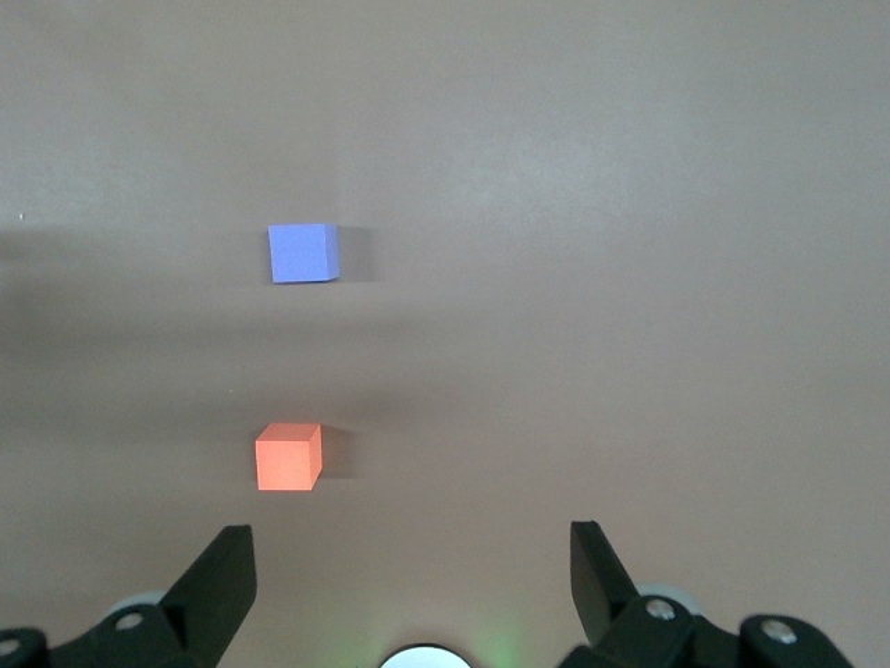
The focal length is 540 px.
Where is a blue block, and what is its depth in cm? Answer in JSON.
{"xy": [303, 249], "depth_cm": 56.9}
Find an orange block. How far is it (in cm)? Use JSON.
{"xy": [288, 448], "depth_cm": 61.1}
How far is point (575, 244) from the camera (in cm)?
62.4
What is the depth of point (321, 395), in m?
0.662
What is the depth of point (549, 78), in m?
0.588
